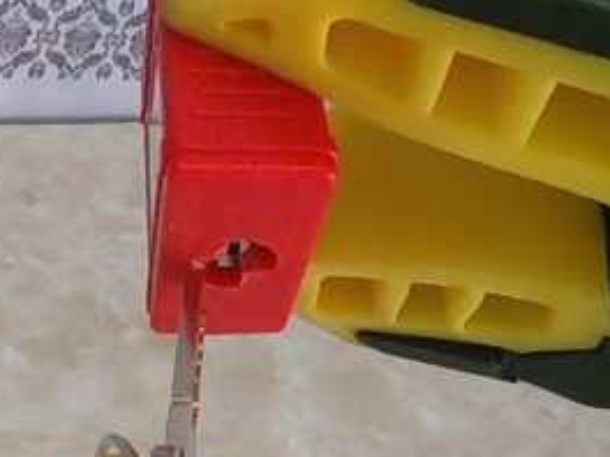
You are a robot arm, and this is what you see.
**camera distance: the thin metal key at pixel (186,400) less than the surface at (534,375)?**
yes

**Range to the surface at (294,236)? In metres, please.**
~0.115 meters

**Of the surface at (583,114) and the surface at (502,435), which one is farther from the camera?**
the surface at (502,435)

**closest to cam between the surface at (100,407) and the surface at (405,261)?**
the surface at (405,261)

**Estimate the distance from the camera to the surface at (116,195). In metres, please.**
~0.643 meters

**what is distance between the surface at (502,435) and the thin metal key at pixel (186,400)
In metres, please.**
~0.556 meters

